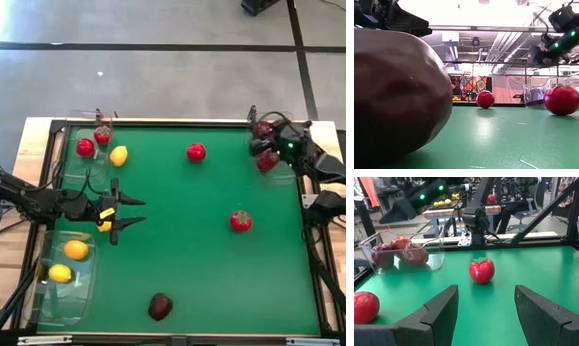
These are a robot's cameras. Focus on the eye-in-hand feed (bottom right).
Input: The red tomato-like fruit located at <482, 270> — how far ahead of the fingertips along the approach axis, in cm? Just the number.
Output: 29
